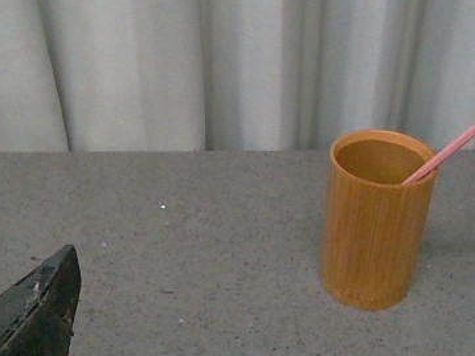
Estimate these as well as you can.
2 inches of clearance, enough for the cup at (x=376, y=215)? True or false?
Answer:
False.
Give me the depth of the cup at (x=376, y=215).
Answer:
15.2 inches.
